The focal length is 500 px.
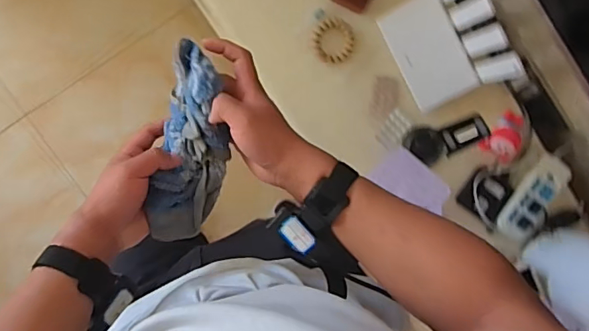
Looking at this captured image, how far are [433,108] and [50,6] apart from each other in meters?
1.16

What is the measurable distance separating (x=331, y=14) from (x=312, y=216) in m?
0.68

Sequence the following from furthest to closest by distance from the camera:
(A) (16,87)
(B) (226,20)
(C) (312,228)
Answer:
1. (A) (16,87)
2. (B) (226,20)
3. (C) (312,228)

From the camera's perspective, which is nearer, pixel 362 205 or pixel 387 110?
pixel 362 205

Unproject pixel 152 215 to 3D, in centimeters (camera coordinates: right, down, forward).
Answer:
(-15.5, 5.4, 54.0)

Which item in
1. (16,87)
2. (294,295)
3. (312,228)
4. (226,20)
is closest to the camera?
(294,295)

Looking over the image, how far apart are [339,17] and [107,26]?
2.618ft

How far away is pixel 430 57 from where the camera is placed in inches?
42.63

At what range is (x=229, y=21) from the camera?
1.05m

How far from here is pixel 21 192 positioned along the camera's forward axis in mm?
1476

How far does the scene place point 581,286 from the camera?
97.4 cm

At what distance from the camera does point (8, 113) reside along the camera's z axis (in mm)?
1430

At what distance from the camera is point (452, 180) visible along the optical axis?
44.48 inches

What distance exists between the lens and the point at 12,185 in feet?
4.80

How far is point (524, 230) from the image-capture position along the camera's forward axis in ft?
3.67

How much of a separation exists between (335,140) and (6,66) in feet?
3.31

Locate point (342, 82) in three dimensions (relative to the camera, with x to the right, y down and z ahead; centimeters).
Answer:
(10.3, -17.9, 108.3)

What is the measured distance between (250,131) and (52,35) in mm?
1245

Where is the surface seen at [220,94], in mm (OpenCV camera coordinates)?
(-74, -71, 499)

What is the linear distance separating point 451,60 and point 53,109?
1134 millimetres

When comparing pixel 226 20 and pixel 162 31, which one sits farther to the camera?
pixel 162 31

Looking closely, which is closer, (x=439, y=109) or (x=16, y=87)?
(x=439, y=109)

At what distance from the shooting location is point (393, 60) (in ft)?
3.56
